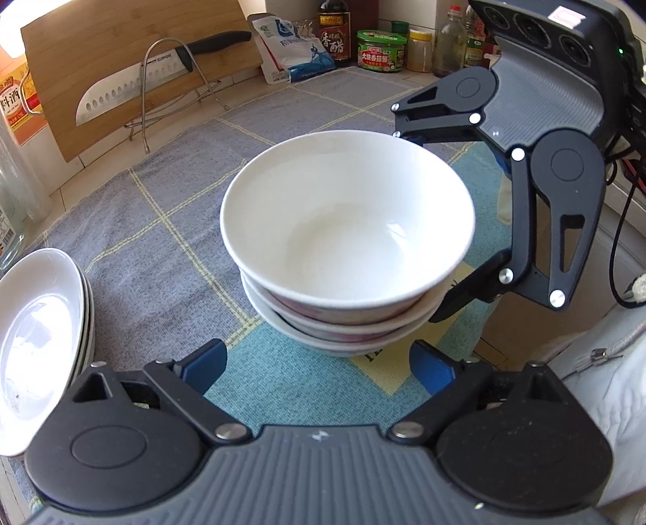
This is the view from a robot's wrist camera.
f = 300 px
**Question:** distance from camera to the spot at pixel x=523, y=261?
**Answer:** about 112 mm

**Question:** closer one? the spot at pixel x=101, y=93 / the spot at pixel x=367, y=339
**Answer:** the spot at pixel x=367, y=339

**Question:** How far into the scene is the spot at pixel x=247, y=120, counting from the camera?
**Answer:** about 378 mm

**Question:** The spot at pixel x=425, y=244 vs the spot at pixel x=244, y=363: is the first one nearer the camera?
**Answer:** yes

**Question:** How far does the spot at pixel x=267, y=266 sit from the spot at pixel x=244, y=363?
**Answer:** about 74 mm

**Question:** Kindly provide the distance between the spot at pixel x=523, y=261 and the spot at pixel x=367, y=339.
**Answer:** about 79 mm

